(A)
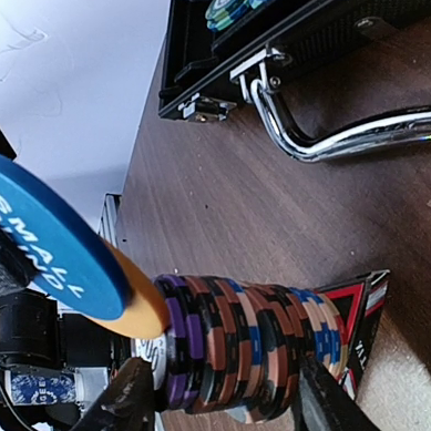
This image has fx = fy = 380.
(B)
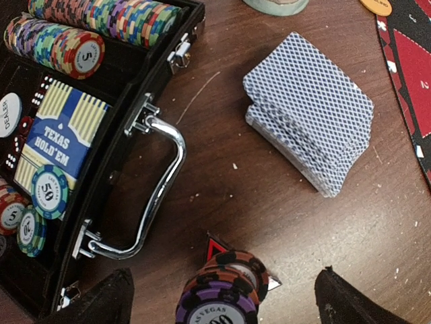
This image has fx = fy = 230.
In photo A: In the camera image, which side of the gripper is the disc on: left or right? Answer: Left
